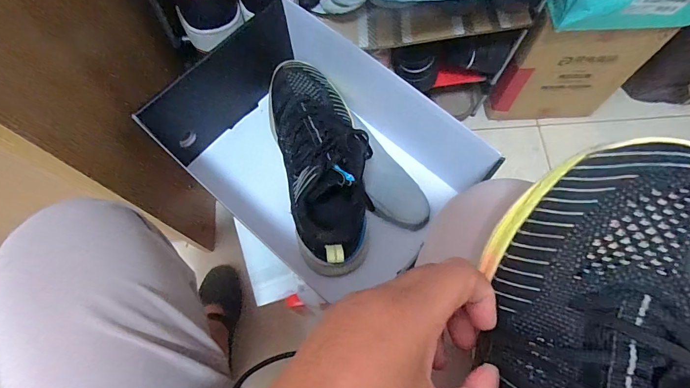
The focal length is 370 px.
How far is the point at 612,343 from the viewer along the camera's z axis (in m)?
0.174

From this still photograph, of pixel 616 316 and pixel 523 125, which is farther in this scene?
pixel 523 125

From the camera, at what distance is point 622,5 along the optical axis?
51.2cm

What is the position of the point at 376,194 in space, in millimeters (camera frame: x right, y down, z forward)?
(42, 0, 504)

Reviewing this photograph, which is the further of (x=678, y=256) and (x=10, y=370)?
(x=10, y=370)

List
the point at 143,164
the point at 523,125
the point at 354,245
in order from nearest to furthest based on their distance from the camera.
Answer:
the point at 354,245 < the point at 143,164 < the point at 523,125

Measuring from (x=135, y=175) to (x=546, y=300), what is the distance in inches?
21.47

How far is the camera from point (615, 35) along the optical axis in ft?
1.967

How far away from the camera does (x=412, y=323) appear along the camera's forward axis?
0.557ft

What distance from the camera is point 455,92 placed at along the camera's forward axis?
0.802 meters

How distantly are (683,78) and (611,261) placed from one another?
2.811 ft

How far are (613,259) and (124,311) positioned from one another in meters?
0.304

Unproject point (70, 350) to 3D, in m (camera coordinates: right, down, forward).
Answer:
(-0.181, 0.103, 0.240)

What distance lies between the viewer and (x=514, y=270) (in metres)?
0.209

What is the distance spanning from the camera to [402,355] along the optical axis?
0.541 feet

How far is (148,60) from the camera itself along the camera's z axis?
0.528m

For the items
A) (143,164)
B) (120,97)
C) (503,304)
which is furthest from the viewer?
(143,164)

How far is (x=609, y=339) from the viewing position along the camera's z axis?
0.575 feet

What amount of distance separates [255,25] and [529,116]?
584 mm

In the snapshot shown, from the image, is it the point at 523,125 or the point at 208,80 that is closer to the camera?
the point at 208,80

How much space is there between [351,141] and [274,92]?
0.159 m

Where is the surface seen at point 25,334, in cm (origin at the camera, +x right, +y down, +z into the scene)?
(-20.8, 9.2, 23.7)

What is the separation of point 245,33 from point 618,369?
1.712ft
